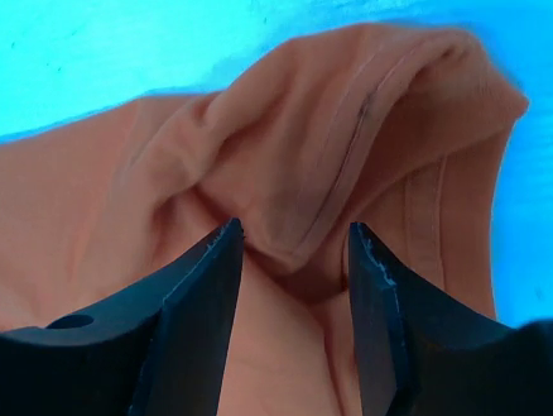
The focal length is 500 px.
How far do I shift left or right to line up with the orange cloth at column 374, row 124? right by 2.3 cm
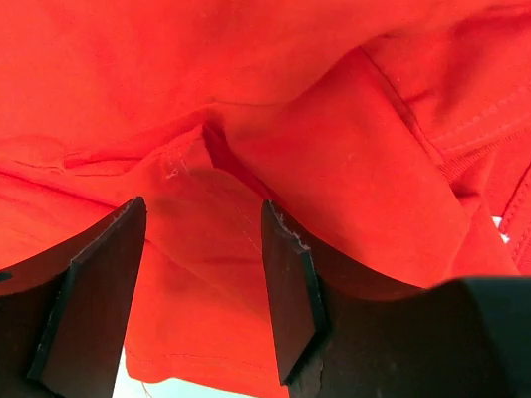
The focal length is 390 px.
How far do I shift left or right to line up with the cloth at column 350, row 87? right by 5.5 cm
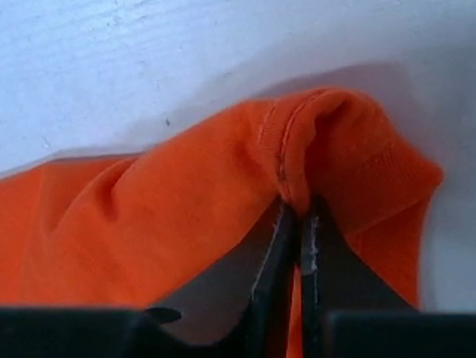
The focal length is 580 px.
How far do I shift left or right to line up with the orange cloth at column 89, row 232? left by 7.0 cm
